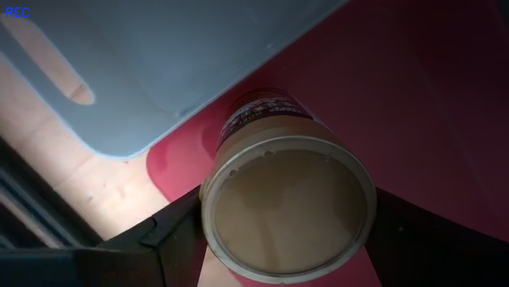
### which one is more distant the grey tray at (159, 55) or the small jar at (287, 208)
grey tray

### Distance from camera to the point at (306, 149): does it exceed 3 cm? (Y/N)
Y.

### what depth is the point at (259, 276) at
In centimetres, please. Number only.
9.2

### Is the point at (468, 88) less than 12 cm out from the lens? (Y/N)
N.

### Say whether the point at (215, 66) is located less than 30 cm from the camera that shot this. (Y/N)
Y.

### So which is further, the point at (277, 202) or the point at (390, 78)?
point at (390, 78)

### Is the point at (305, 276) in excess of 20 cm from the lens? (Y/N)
N.

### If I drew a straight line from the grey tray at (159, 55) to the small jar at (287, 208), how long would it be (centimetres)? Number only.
16.0

